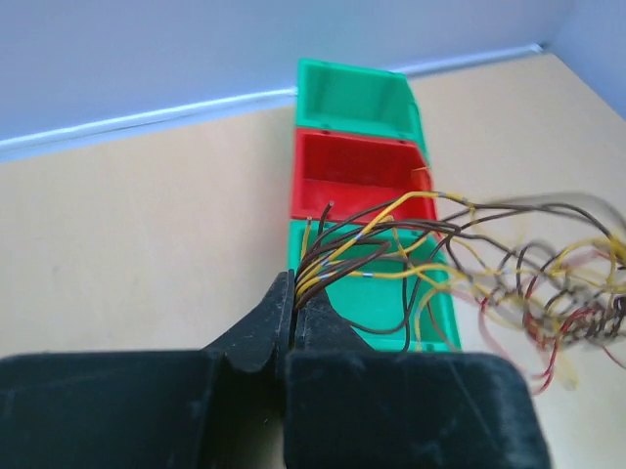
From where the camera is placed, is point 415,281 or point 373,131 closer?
point 415,281

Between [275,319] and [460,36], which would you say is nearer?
[275,319]

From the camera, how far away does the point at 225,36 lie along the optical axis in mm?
461

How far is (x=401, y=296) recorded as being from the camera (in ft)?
1.388

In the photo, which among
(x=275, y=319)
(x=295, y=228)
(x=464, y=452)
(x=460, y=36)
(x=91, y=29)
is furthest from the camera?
(x=460, y=36)

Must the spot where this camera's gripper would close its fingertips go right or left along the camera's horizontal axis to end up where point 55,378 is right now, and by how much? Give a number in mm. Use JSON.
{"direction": "left", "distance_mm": 17}

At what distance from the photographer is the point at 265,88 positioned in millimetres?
555

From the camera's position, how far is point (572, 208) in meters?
0.530

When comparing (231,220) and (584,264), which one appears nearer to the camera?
(231,220)

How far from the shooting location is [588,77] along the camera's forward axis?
0.721 metres

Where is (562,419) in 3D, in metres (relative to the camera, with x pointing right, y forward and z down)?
(0.252, 0.385, 0.183)

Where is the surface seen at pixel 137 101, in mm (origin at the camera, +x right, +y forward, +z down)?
(-227, 483, -177)

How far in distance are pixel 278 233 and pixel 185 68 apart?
0.240 m

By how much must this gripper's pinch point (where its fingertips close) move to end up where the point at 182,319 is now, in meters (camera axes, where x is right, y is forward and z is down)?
(-0.126, 0.229, 0.062)

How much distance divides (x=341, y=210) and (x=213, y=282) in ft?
0.568

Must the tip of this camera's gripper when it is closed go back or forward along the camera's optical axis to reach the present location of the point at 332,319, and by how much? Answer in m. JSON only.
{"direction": "back", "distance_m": 0.053}

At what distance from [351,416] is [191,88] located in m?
0.543

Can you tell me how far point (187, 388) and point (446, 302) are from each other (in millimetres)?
381

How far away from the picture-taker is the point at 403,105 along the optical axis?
0.523 meters

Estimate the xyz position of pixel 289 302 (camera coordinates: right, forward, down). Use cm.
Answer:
(-0.8, 11.0, 1.8)

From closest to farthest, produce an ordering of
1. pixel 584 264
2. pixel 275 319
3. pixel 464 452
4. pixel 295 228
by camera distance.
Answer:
pixel 464 452
pixel 275 319
pixel 295 228
pixel 584 264

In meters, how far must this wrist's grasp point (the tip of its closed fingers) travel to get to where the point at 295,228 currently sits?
0.210

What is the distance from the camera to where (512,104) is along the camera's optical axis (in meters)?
0.632

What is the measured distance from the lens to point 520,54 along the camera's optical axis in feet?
2.385

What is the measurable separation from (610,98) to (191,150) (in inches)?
29.45

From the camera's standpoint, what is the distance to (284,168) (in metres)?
0.492

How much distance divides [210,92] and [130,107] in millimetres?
105
